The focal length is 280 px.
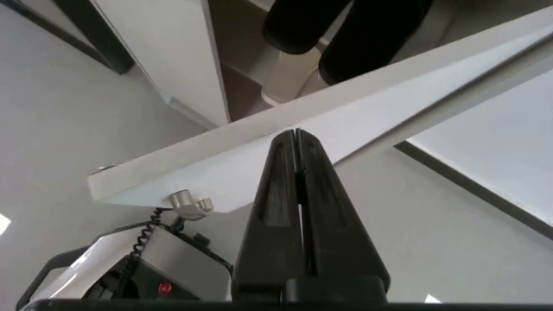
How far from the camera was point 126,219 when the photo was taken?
984mm

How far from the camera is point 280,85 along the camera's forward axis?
1.832 ft

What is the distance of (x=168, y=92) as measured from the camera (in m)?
0.866

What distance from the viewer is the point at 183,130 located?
1.019 metres

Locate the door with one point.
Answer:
(415, 112)

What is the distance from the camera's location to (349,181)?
1.102 metres

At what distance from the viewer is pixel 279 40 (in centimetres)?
36.9

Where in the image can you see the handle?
[191, 203]
